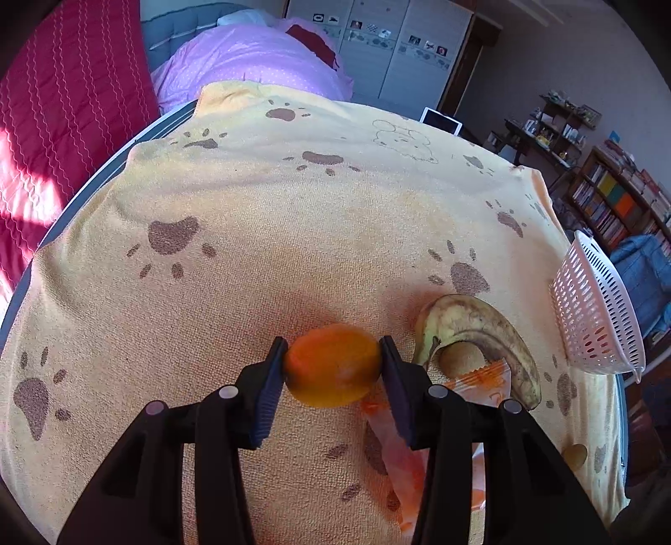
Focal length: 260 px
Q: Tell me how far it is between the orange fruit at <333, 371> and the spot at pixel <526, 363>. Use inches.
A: 5.4 inches
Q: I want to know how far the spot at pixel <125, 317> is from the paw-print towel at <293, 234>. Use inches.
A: 5.1 inches
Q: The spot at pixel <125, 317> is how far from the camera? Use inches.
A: 4.7 inches
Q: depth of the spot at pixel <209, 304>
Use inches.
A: 5.5 inches
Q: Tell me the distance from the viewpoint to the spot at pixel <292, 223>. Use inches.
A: 7.3 inches
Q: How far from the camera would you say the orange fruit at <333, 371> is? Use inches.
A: 3.9 inches
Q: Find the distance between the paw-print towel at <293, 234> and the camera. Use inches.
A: 7.2 inches
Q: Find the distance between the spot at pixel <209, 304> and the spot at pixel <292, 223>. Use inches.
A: 3.3 inches
